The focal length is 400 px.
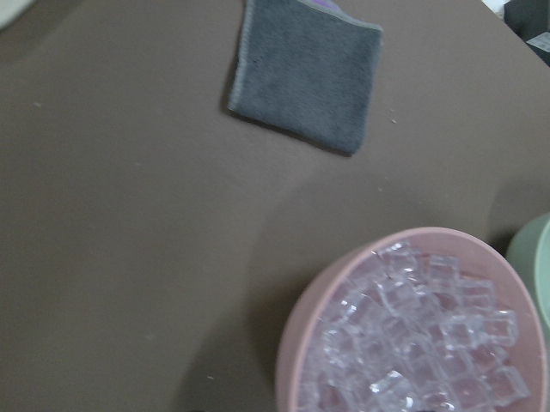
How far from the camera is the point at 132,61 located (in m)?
0.293

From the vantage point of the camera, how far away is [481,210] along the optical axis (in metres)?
0.408

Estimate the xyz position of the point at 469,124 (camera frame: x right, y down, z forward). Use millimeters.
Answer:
(201, -83, 413)

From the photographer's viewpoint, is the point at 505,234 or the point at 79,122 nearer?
the point at 79,122

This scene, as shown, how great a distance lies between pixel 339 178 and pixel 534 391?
0.215 metres

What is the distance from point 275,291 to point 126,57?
21.1cm

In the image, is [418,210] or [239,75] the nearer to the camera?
[239,75]

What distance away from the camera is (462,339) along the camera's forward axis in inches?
11.66

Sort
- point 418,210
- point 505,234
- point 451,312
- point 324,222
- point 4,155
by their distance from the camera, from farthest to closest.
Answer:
point 505,234 > point 418,210 > point 324,222 > point 451,312 > point 4,155

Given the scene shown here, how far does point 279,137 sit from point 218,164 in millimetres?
58

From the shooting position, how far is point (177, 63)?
305mm

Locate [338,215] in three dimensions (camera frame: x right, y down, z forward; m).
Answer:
(0.054, 0.010, 0.345)

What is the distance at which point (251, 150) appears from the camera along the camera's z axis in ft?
1.055

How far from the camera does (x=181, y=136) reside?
0.301m

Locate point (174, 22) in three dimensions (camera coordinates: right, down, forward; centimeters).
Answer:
(-7.8, -14.1, 30.8)

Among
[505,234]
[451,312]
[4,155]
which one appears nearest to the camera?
[4,155]

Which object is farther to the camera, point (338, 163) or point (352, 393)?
point (338, 163)

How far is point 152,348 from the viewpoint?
280mm

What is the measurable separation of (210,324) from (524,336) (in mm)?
230

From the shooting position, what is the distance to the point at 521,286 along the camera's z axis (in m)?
0.280

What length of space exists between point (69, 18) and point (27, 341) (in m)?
0.221

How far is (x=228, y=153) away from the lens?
314 millimetres

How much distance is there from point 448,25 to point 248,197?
11.35 inches
